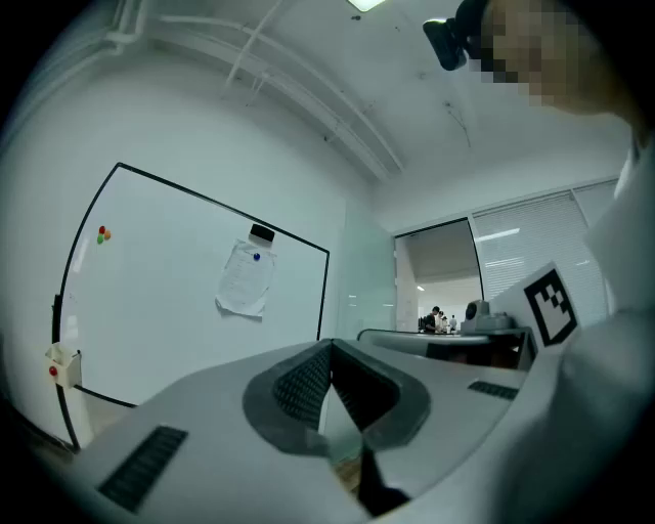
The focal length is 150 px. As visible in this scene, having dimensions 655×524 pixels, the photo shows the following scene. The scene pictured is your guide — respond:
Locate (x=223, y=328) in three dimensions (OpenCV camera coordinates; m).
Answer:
(-0.419, 0.262, 0.514)

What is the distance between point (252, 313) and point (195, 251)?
0.345 meters

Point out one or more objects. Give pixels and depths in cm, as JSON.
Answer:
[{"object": "paper", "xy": [244, 279], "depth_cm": 61.2}]

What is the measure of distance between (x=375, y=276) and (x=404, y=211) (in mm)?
1095

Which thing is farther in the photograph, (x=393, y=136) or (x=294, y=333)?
(x=393, y=136)

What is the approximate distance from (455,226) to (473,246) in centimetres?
34.3

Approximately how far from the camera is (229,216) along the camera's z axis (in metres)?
0.604

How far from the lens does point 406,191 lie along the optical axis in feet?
6.452

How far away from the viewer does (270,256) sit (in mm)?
717

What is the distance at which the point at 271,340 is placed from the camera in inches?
25.22

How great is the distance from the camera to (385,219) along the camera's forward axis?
2115 mm

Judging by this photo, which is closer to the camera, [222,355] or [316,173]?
[222,355]

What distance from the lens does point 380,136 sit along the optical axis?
1.630m

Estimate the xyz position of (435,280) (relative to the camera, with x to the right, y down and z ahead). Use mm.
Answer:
(1295, 231, 1667)

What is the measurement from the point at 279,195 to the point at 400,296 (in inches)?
68.37

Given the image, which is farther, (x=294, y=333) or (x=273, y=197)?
(x=273, y=197)

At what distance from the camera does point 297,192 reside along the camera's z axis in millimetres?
1296

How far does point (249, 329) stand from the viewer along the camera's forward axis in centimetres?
58.4
